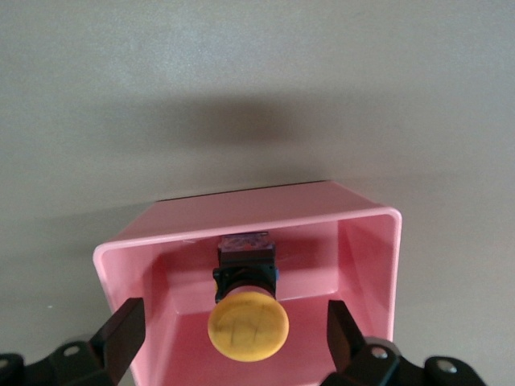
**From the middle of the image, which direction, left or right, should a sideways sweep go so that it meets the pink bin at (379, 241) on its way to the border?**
Right.

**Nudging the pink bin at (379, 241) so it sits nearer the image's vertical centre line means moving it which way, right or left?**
Left.

